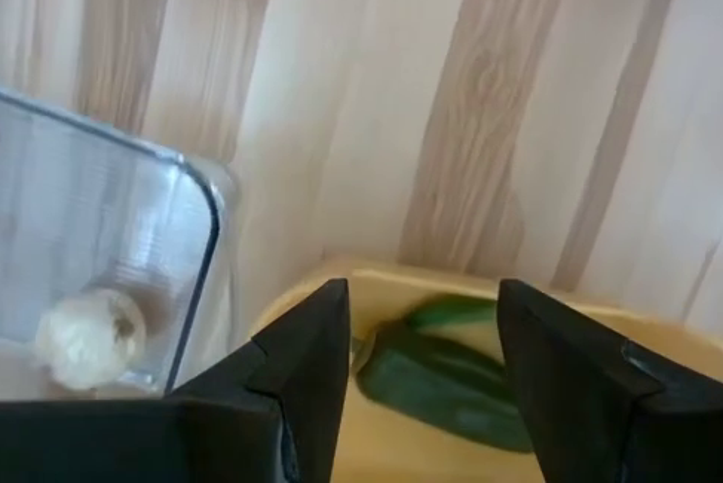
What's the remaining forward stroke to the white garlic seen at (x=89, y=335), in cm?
7.7 cm
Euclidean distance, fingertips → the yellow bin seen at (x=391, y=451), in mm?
192 mm
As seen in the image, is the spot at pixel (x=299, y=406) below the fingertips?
Yes
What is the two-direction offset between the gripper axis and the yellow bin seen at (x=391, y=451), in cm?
Left: 0.5 cm; down: 15.7 cm
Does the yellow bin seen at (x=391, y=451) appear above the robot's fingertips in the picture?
No
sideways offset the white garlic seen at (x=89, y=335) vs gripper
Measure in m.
Left: 0.134 m
